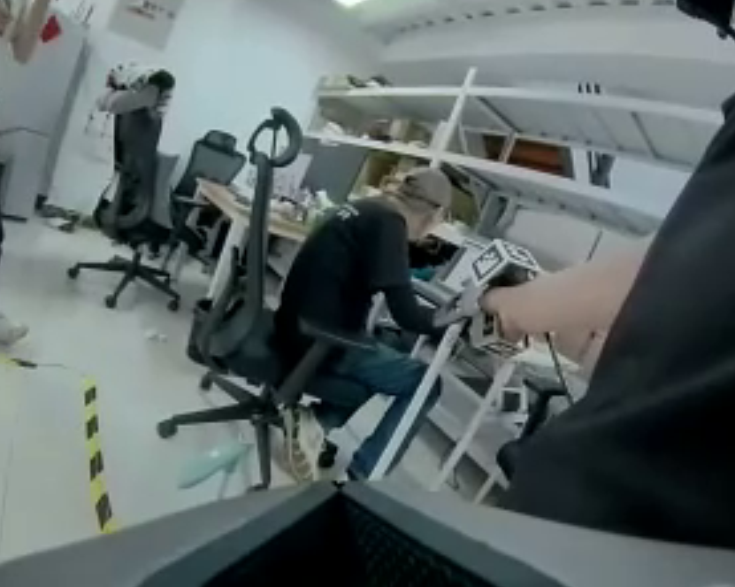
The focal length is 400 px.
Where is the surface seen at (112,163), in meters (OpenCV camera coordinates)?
(-2.057, -1.073, 2.801)

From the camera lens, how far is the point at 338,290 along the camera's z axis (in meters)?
1.205

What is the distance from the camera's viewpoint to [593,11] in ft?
7.428

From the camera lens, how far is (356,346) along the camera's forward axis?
44.22 inches

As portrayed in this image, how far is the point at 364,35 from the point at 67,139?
3030mm

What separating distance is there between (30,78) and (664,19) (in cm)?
407.3

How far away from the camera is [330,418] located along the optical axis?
145.8cm

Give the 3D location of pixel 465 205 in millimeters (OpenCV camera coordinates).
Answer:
(658, -583, 2625)

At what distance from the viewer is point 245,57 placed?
10.232ft

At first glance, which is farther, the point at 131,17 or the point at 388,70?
the point at 388,70

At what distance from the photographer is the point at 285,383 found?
45.07 inches

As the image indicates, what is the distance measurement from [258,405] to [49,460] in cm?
74.0

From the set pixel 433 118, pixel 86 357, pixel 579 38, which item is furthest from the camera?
pixel 433 118

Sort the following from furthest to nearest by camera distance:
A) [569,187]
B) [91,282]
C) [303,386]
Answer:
1. [91,282]
2. [569,187]
3. [303,386]

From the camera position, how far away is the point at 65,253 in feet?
7.210

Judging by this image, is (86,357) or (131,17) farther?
(131,17)

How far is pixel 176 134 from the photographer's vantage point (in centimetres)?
301.7

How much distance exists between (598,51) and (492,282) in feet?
8.642

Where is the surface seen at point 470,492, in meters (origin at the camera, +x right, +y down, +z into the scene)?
(0.491, 0.921, 1.740)

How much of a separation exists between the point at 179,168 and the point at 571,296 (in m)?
3.453

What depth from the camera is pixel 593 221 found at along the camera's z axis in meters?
2.236

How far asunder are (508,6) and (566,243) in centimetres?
204.5

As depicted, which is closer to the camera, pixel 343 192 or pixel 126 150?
pixel 126 150
